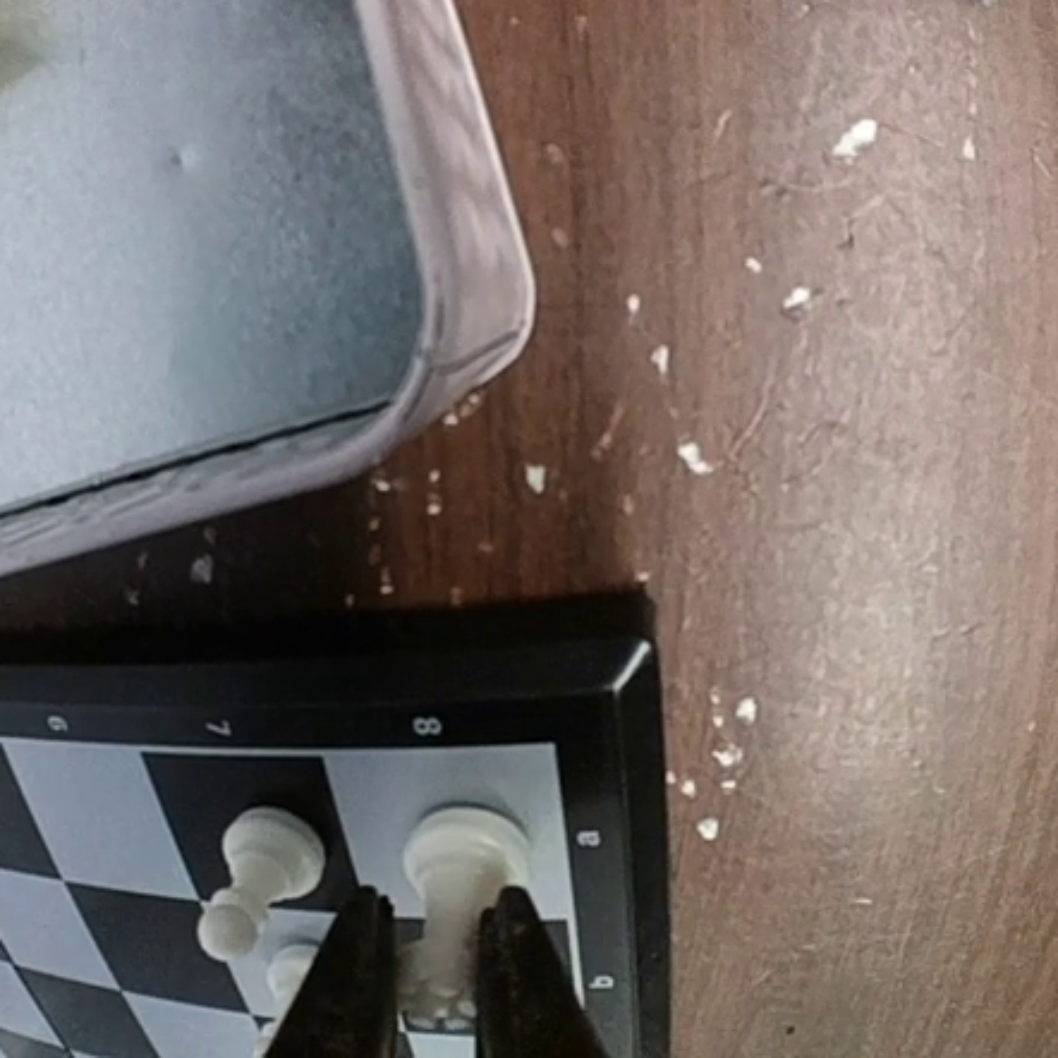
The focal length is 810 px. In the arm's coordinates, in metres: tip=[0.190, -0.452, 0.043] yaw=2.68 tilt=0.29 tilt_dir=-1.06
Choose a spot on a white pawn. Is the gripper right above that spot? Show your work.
White pawn: at (276, 855)
Where the gripper would land: (437, 924)
Error right in the picture ~ -0.026 m
Error up in the picture ~ -0.002 m
Picture right, in the arm's axes = (cos(yaw), sin(yaw)) = (cos(2.68), sin(2.68)) = (-0.895, 0.445)
Picture up, in the arm's axes = (-sin(yaw), cos(yaw)) = (-0.445, -0.895)
Move = error right * picture right + error up * picture up = -0.026 * (-0.895, 0.445) + (-0.002) * (-0.445, -0.895) = (0.024, -0.010) m
Goal = tip + move = (0.190, -0.452) + (0.024, -0.010) = (0.214, -0.462) m
Distance to move = sqrt(0.024**2 + (-0.010)**2) = 0.026 m
Lined up (within 0.02 m)? 0.026 >= 0.02, so no
